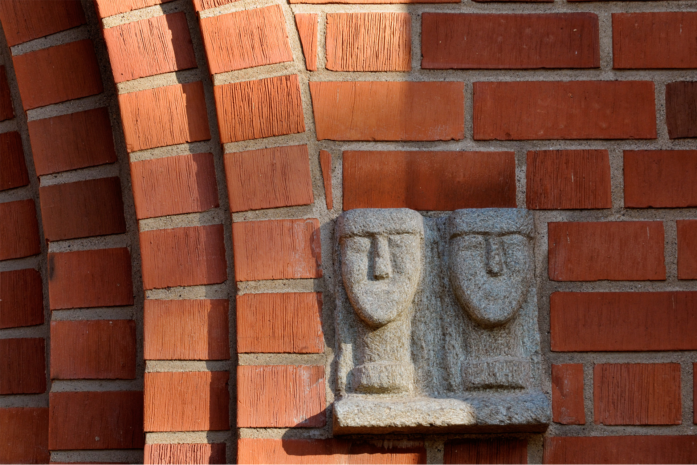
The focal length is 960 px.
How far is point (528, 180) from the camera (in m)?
1.40
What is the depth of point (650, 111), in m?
1.39
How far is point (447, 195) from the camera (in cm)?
139.4
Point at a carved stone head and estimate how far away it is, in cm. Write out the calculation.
Location: (380, 260)
Endpoints: (379, 327), (380, 208)
Span in pixels = √((380 − 379)² + (327 − 208)²) = 119 px
Physical span ≈ 16.7 cm
Depth = focal length × physical span / span in pixels = 960 × 16.7 / 119 = 134.7 cm
